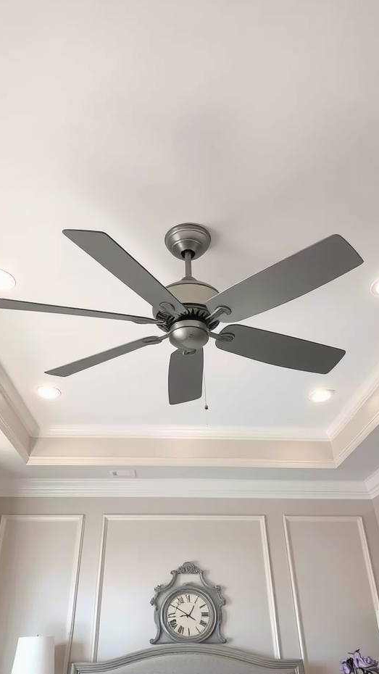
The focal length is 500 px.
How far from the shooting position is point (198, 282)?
1809mm

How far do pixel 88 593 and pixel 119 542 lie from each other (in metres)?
0.40

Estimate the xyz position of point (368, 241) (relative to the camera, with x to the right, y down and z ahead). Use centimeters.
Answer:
(75, -40, 207)

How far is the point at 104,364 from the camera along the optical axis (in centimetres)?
293

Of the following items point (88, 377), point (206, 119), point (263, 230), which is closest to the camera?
point (206, 119)

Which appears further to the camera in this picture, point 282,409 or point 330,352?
point 282,409

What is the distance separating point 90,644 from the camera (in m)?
3.49

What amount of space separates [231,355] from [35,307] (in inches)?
58.0

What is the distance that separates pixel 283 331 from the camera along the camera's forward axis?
266 cm

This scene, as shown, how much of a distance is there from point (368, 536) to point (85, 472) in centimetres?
232

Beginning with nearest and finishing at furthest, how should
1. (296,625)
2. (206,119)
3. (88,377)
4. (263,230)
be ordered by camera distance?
(206,119) < (263,230) < (88,377) < (296,625)

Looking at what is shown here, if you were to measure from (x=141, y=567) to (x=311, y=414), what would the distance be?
172 cm

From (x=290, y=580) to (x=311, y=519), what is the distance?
19.4 inches

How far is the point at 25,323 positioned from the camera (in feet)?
8.41

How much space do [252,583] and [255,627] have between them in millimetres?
290

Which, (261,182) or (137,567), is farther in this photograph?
(137,567)

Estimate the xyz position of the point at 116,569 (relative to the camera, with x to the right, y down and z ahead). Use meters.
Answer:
(-0.55, 1.74, 3.74)

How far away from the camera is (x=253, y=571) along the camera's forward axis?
12.5 ft

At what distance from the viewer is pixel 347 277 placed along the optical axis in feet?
7.40

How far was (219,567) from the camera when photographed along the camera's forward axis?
379 cm

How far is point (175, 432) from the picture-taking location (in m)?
3.81

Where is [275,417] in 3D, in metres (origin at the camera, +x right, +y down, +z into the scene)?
(0.63, 0.60, 3.67)

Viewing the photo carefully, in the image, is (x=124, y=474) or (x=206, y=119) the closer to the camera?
(x=206, y=119)
